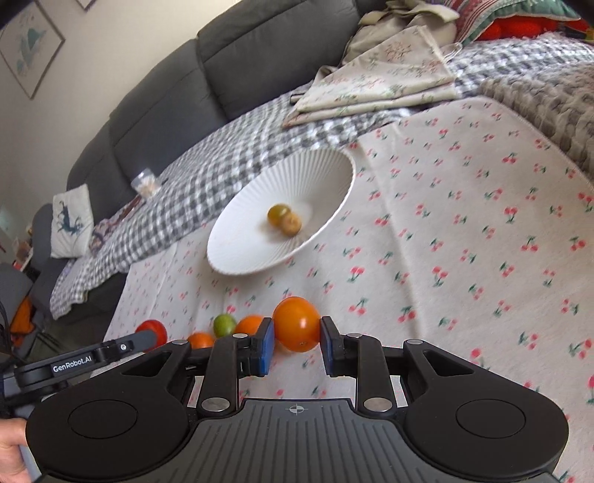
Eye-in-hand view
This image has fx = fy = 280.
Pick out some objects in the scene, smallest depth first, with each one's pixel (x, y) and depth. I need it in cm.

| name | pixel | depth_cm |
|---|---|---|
| green tomato | [224, 325] | 27.6 |
| small brown fruit | [290, 224] | 32.4 |
| green tomato | [275, 214] | 34.8 |
| white bowl | [316, 184] | 35.9 |
| folded floral cloth | [408, 68] | 38.2 |
| checkered blanket | [202, 181] | 51.7 |
| dark gray sofa | [256, 52] | 71.6 |
| white cushion | [72, 224] | 109.0 |

